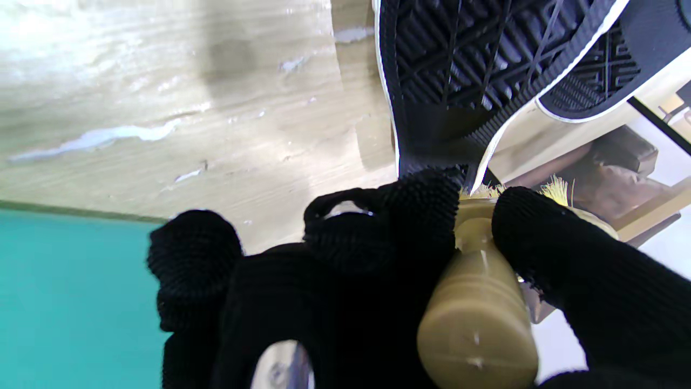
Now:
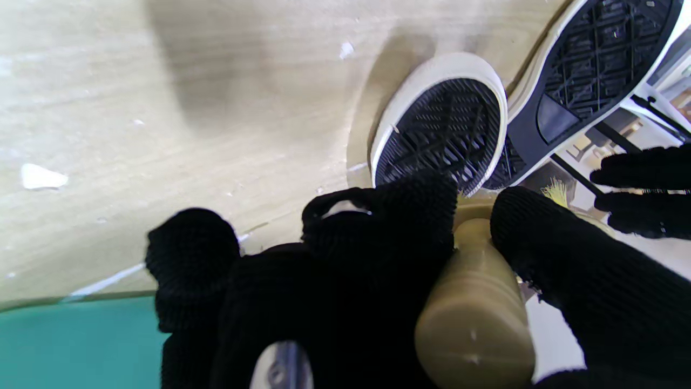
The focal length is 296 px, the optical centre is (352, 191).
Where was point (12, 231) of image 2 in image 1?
out of view
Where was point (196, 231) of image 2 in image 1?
on the gripper
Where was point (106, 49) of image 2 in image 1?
out of view
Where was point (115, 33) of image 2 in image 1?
out of view
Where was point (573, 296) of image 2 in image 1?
on the gripper
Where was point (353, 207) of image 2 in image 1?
on the gripper
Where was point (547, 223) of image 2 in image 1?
on the gripper
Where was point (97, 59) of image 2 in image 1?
out of view
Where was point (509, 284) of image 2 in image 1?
on the gripper
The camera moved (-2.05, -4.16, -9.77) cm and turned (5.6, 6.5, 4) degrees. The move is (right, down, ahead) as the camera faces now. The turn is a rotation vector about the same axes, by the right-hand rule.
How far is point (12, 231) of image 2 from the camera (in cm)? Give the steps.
In image 1: out of view, so can't triangulate
Estimated depth ≈ 12.0 cm
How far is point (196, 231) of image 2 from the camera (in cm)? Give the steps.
In image 1: it moves with the camera, so can't triangulate
Estimated depth ≈ 6.6 cm
